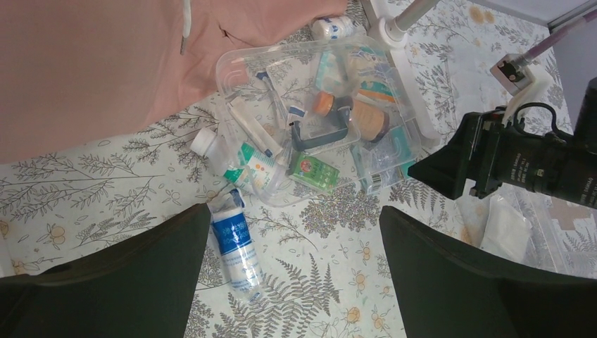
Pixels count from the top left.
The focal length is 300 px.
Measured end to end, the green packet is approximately 63 mm.
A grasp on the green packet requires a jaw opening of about 36 mm.
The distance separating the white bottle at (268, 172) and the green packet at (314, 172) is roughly 71 mm.
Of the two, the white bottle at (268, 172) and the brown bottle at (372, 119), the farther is the brown bottle.
